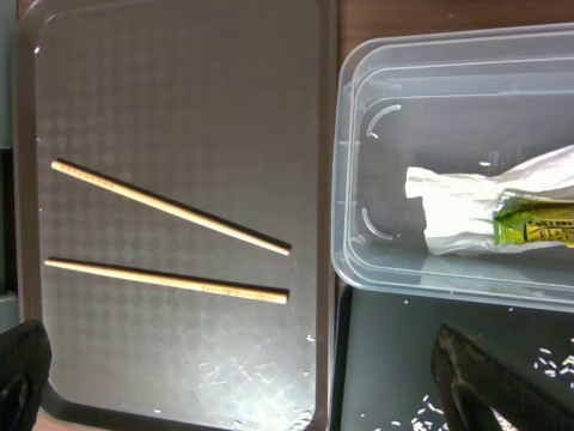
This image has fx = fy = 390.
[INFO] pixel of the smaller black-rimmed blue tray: not visible
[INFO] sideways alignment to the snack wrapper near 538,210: right by 19.1 cm
